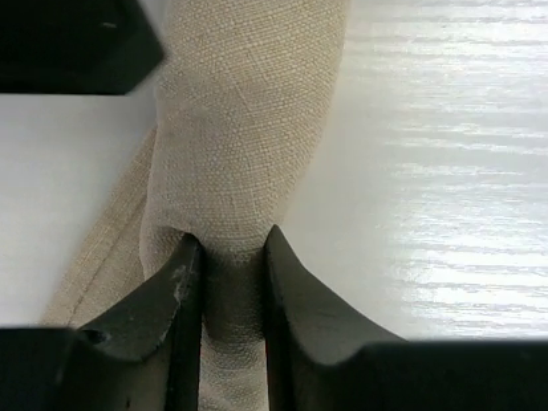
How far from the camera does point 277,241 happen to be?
5.38 inches

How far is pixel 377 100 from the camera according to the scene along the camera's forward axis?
15.5 cm

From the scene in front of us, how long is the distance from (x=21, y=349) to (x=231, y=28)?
0.104m

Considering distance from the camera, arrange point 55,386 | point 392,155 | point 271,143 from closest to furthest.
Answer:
point 55,386 < point 271,143 < point 392,155

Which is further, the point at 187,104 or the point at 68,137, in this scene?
the point at 68,137

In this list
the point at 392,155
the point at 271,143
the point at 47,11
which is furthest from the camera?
the point at 392,155

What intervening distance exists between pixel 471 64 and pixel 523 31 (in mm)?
16

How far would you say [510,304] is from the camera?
0.163 m

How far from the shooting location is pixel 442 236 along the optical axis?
0.527ft

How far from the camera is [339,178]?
161 millimetres

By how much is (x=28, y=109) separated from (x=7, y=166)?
0.86 inches

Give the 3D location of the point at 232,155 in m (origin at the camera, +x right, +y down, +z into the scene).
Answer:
(-0.010, -0.012, 0.125)

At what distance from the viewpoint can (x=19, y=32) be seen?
0.236ft

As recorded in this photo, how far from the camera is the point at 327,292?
4.04 inches

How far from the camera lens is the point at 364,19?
0.494ft

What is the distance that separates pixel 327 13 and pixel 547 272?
0.100 m

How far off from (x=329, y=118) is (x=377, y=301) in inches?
2.33

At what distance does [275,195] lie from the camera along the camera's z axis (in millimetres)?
129

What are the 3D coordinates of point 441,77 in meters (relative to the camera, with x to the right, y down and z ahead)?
(0.048, -0.037, 0.151)

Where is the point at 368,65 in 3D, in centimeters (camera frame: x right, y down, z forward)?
(2.8, -4.1, 15.3)

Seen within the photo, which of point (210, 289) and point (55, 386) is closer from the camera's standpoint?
point (55, 386)

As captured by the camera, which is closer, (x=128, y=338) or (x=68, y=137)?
(x=128, y=338)
